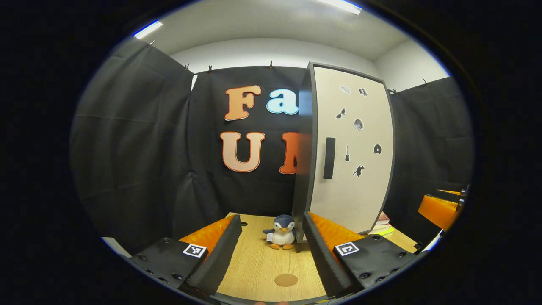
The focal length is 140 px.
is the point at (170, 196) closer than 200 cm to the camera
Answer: yes
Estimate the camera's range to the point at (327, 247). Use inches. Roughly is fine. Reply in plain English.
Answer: Seen from the camera, the point at (327, 247) lies at a depth of 3 in.
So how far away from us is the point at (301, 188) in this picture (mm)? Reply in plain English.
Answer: The point at (301, 188) sits 559 mm from the camera.
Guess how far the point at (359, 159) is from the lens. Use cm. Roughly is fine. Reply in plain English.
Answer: Relative to the camera, the point at (359, 159) sits at a depth of 41 cm.
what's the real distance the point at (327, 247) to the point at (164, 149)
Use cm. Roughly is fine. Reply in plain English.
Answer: Straight-line distance, the point at (327, 247) to the point at (164, 149): 99 cm.
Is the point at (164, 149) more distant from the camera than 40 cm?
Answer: yes
